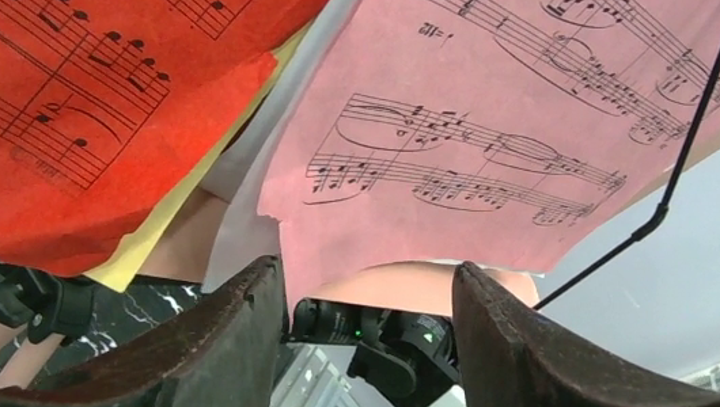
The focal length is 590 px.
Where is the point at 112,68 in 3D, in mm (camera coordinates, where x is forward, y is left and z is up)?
(120, 50, 27)

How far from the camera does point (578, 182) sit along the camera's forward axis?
25.0 centimetres

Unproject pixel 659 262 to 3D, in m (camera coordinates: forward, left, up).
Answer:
(0.690, -0.358, -0.071)

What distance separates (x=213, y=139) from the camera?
0.132m

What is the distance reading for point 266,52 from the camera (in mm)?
135

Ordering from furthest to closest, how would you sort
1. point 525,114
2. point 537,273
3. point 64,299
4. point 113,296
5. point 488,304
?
point 113,296 > point 537,273 > point 64,299 > point 525,114 > point 488,304

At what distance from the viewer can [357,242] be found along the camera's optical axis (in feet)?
0.641

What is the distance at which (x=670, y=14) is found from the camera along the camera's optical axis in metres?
0.184

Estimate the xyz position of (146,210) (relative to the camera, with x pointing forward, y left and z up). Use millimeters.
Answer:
(125, 45, -2)

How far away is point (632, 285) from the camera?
70.8cm

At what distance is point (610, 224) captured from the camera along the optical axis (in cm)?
69.1

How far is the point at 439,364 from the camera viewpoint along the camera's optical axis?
45.5 centimetres

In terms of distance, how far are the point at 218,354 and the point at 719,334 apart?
2.541 feet

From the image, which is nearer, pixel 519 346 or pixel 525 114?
pixel 519 346

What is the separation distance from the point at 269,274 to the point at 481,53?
0.279ft

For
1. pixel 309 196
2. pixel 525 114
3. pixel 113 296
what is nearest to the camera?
pixel 309 196

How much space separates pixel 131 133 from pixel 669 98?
19.8 cm

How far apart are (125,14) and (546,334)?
99 millimetres

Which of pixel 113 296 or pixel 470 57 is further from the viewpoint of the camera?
pixel 113 296

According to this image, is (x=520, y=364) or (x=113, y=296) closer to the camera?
(x=520, y=364)

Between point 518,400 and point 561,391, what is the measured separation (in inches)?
0.52

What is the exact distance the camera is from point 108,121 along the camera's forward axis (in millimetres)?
125

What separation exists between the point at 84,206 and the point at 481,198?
0.147 meters
